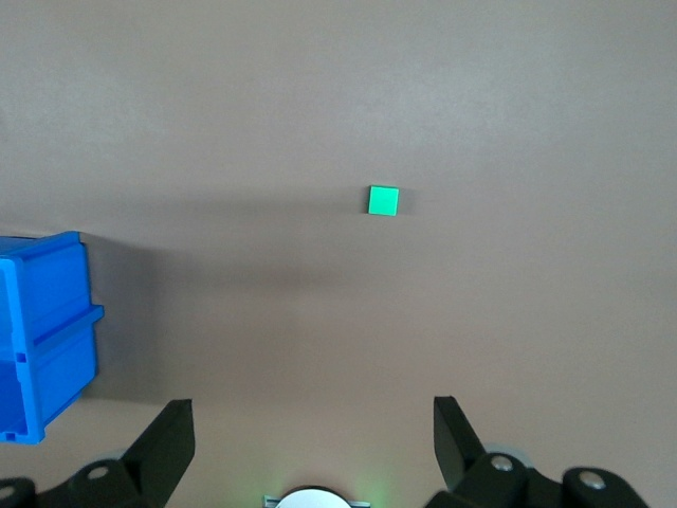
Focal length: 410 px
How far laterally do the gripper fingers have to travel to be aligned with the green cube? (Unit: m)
right 0.071
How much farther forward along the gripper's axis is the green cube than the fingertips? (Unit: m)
0.382
